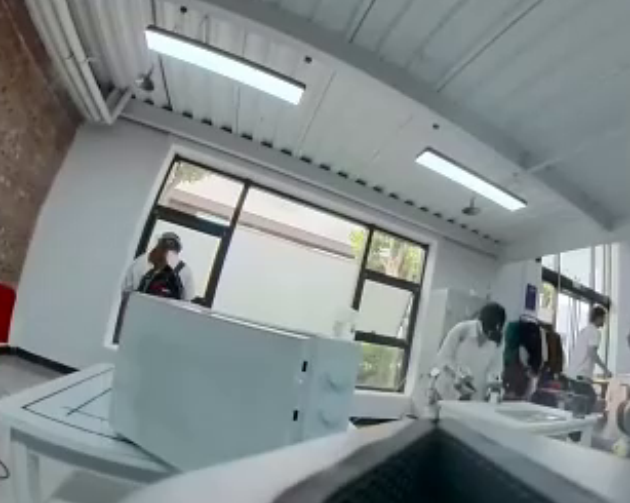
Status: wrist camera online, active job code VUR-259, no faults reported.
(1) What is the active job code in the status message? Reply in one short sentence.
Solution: The active job code is VUR-259.
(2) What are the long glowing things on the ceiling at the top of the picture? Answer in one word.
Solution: Lights
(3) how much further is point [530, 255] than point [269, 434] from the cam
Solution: 3.08 meters.
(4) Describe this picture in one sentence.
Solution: A tilted view of a bright room with a white boxy appliance on a white table in front of a wide window, and several people standing in the background.
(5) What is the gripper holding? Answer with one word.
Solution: Nothing
